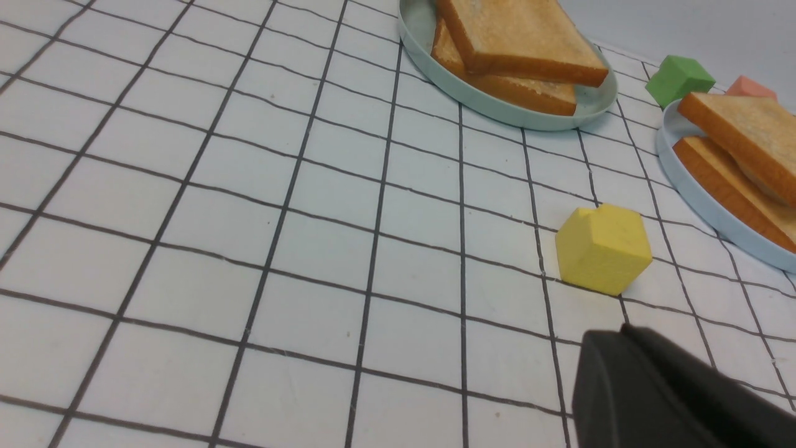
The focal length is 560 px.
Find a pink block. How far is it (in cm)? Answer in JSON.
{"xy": [744, 88], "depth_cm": 50.3}
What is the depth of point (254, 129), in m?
0.313
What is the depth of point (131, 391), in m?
0.199
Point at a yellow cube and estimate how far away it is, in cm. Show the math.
Position in the image: (604, 249)
Opposite edges: (557, 234), (650, 261)
Size in the image = sqrt((650 - 557)^2 + (261 - 234)^2) = 97 px
Physical size: about 5.2 cm
Distance from the camera = focal length * physical size / size in the image = 560 * 5.2 / 97 = 30.0 cm
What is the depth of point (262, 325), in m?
0.233
